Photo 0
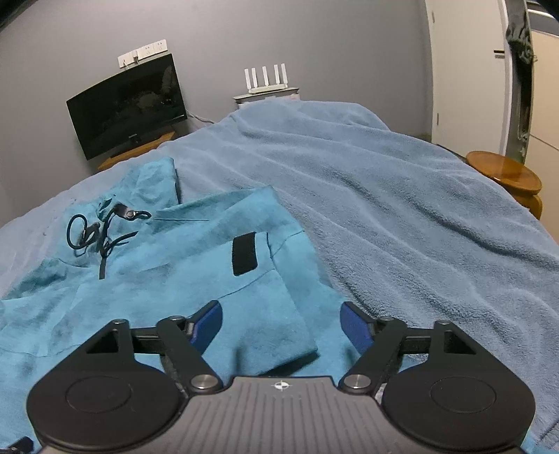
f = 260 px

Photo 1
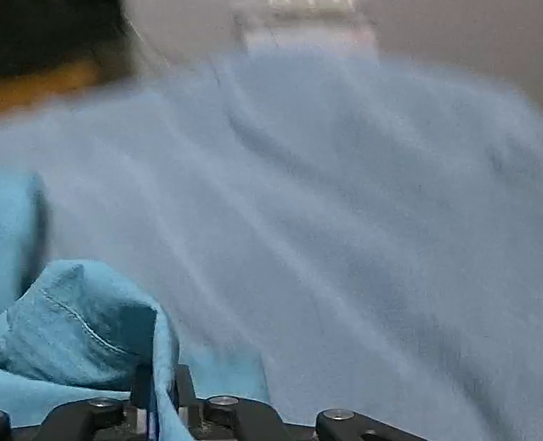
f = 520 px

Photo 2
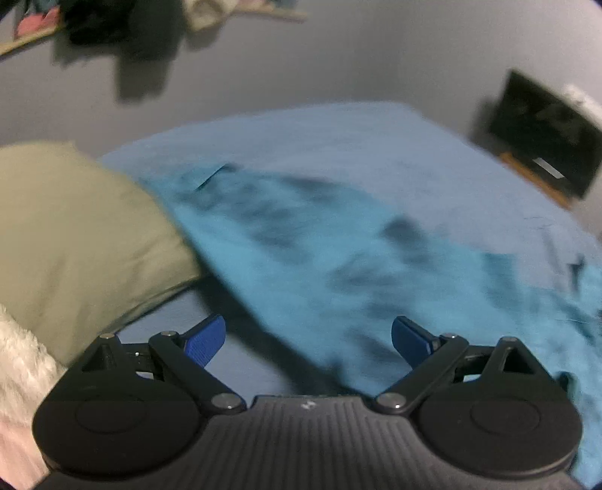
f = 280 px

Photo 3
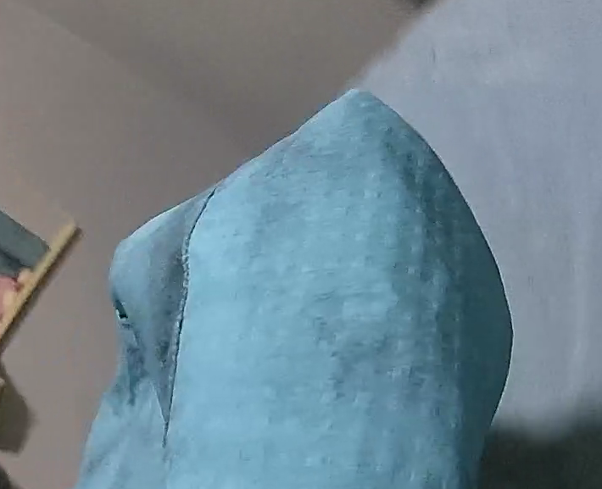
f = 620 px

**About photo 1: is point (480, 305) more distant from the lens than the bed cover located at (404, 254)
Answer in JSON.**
{"value": false}

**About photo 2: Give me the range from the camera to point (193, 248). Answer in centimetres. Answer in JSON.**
{"value_cm": 24.0}

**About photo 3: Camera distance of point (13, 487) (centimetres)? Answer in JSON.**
{"value_cm": 149.3}

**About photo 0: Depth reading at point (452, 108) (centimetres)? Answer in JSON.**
{"value_cm": 165.2}

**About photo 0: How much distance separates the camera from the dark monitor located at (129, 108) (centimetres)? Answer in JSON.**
{"value_cm": 118.4}

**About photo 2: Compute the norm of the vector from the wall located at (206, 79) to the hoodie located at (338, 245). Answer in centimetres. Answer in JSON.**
{"value_cm": 117.2}

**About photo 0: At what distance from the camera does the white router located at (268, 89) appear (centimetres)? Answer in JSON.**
{"value_cm": 145.4}

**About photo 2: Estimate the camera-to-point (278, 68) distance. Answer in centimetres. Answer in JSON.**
{"value_cm": 122.8}

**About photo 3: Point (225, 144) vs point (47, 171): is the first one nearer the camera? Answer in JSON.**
{"value": false}

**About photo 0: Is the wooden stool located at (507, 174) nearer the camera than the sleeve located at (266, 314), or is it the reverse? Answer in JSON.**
{"value": "sleeve"}

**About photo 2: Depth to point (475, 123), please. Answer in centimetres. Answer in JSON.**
{"value_cm": 133.5}

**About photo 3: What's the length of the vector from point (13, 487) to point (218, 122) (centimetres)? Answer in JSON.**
{"value_cm": 140.2}

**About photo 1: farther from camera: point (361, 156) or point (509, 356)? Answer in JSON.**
{"value": "point (361, 156)"}

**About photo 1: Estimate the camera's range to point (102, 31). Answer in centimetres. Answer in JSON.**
{"value_cm": 135.8}

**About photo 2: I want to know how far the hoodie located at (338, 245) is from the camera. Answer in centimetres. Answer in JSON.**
{"value_cm": 30.2}

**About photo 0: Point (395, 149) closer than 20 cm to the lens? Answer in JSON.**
{"value": false}

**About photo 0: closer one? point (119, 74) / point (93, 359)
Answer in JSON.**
{"value": "point (93, 359)"}

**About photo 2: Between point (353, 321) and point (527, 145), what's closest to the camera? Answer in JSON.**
{"value": "point (353, 321)"}

